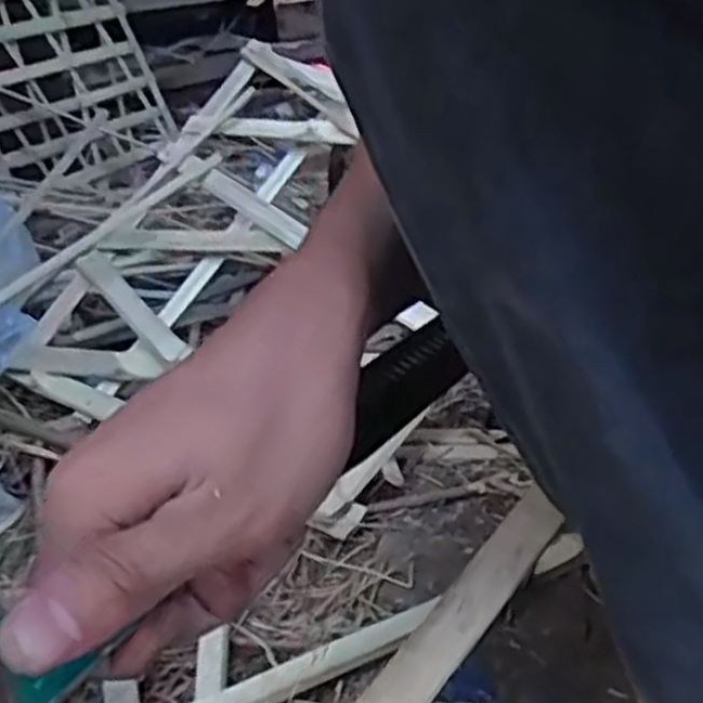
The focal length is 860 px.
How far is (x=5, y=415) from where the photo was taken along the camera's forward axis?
878mm

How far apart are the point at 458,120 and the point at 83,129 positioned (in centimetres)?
142.7

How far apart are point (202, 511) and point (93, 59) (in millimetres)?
1487

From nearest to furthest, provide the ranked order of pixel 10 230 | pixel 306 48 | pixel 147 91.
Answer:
pixel 10 230, pixel 147 91, pixel 306 48

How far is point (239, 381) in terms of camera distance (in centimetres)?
23.5

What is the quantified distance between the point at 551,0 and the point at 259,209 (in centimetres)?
75.8

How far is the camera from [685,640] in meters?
0.291

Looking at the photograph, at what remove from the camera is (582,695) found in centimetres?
47.3

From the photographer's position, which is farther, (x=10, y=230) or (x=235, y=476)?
(x=10, y=230)

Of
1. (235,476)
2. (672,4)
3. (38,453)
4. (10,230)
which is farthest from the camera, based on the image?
(10,230)

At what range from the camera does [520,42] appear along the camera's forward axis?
0.192 meters

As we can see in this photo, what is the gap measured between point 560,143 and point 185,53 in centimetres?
202.6

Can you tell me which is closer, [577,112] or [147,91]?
[577,112]

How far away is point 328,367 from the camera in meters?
0.252

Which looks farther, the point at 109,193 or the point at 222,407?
the point at 109,193

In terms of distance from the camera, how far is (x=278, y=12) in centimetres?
215.0

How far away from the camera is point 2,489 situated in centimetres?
73.9

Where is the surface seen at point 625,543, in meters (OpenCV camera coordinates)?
(0.086, 0.060, 0.267)

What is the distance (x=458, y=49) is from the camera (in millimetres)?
195

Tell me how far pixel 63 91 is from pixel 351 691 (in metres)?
1.263

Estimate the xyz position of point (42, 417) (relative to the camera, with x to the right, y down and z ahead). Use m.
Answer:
(-0.310, 0.067, 0.867)

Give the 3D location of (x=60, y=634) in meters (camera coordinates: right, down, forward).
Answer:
(-0.069, 0.067, 0.202)

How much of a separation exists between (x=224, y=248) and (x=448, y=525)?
0.433 m
